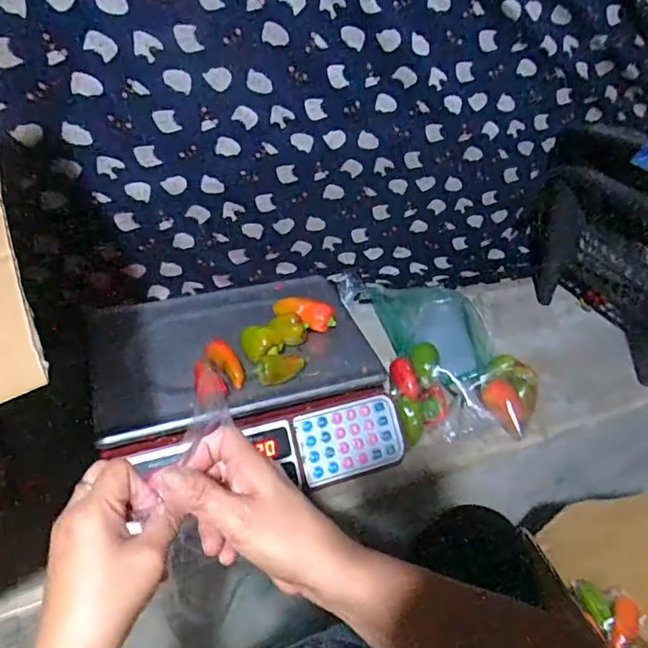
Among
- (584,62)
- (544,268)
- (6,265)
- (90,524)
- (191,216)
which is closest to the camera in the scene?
(90,524)

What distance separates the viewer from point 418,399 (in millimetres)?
720

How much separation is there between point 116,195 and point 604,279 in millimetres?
816

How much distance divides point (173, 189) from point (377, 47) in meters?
0.344

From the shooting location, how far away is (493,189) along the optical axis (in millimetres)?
970

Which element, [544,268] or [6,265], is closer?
[6,265]

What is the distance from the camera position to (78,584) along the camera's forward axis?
288 millimetres

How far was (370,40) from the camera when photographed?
2.344 feet

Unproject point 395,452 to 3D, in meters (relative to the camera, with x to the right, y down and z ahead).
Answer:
(0.088, 0.159, 0.649)

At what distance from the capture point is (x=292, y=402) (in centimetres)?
62.6

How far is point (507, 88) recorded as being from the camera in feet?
2.793

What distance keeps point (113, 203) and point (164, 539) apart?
539mm

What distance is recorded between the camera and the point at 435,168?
895mm

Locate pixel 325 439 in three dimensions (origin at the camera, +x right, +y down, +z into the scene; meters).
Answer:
(0.002, 0.138, 0.630)

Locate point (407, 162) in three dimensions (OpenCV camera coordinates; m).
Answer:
(0.138, -0.266, 0.865)

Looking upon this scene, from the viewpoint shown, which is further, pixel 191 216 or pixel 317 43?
pixel 191 216

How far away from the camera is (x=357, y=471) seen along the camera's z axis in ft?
2.073

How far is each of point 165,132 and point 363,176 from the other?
12.49 inches

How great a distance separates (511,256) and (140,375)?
740mm

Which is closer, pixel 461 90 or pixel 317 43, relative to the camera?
pixel 317 43

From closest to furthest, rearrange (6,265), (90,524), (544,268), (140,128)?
(90,524), (6,265), (140,128), (544,268)

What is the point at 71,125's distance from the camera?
0.639 m

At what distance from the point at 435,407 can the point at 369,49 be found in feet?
1.632
